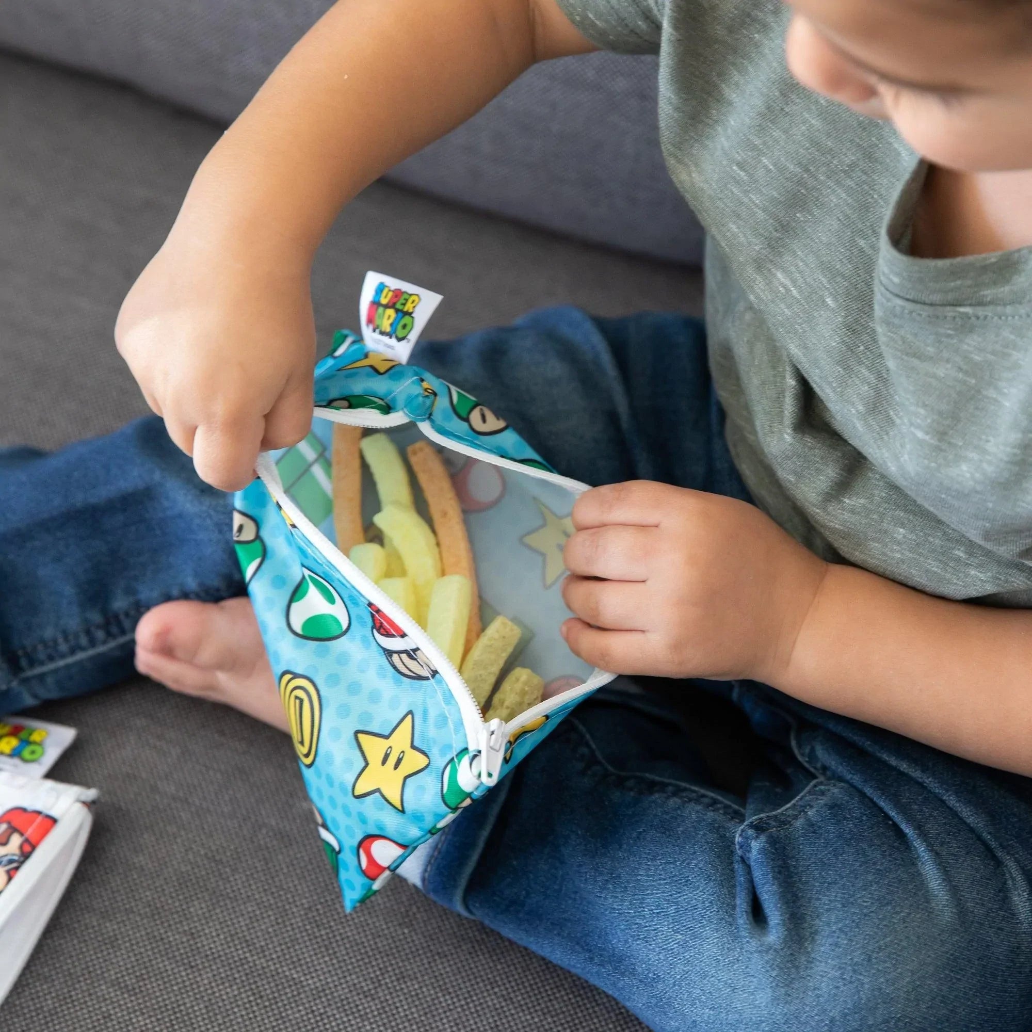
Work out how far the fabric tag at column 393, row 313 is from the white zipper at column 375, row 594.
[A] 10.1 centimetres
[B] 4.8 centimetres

[A] 10.1 centimetres

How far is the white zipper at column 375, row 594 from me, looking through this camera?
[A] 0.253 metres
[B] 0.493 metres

[B] 0.493 metres

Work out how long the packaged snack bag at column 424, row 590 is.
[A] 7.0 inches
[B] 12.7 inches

[A] 7.0 inches

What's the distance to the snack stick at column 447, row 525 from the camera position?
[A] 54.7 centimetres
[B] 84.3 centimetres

[A] 54.7 centimetres

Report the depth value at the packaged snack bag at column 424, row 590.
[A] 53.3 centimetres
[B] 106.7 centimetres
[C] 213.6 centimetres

[A] 53.3 centimetres

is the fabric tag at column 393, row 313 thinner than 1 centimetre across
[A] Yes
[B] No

[B] No

